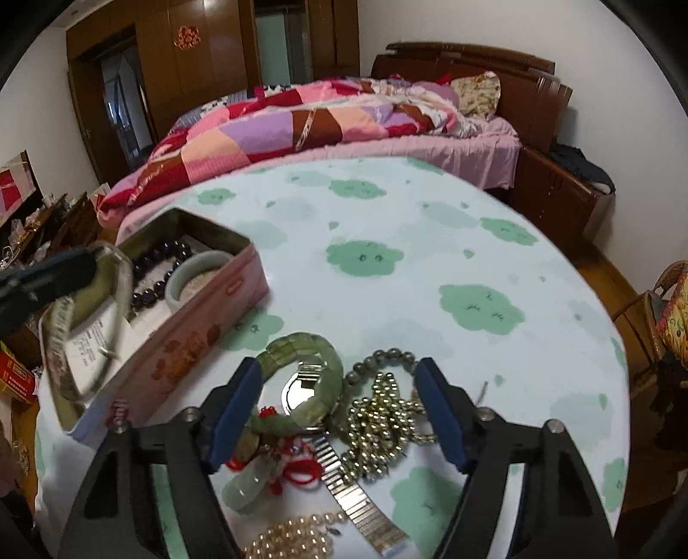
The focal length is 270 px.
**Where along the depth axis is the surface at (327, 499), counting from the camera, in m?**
0.108 m.

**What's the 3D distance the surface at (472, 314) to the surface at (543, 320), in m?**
0.066 m.

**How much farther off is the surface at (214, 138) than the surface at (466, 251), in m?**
0.490 m.

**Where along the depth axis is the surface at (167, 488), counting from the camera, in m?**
0.104 m.

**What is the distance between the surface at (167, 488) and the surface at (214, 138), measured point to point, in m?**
0.935 m.

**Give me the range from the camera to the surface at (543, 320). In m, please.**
0.162 m.

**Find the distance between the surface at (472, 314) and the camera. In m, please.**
0.177 m.

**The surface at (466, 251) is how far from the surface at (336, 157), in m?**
0.741 m.

